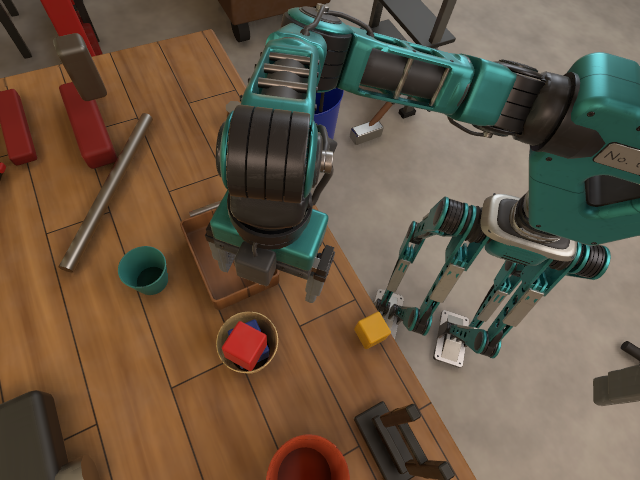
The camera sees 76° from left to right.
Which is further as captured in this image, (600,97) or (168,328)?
(168,328)

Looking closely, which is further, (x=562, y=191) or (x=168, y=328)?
(x=168, y=328)

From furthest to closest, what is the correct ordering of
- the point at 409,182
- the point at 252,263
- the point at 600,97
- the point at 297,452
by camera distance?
the point at 409,182, the point at 297,452, the point at 600,97, the point at 252,263

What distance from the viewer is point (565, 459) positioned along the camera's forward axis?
1.49 m

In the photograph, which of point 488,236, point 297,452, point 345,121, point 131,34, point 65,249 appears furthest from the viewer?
point 131,34

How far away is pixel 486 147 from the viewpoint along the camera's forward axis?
215.2 cm

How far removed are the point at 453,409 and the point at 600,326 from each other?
0.77 meters

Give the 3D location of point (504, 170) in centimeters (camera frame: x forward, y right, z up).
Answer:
(209.2, 93.9, 35.4)

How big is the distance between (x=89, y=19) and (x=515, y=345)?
2569mm

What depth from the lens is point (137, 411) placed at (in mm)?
669

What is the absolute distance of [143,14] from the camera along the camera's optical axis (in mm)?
2376

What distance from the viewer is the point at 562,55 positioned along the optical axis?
2563 mm

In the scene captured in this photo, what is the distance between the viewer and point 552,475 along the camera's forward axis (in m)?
1.46

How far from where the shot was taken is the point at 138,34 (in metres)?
2.30

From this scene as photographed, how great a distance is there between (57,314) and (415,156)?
1742 mm

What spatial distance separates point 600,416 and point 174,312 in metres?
1.67

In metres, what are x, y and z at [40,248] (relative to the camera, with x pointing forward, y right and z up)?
(0.780, -0.530, -0.016)

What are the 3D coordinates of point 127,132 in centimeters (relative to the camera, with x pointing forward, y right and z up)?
(92.3, -43.2, 24.2)

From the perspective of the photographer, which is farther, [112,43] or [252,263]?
[112,43]

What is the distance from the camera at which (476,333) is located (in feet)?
4.07

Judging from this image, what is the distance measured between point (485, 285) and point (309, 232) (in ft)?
5.29

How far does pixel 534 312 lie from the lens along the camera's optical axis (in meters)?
1.75

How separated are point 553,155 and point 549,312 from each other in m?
1.37
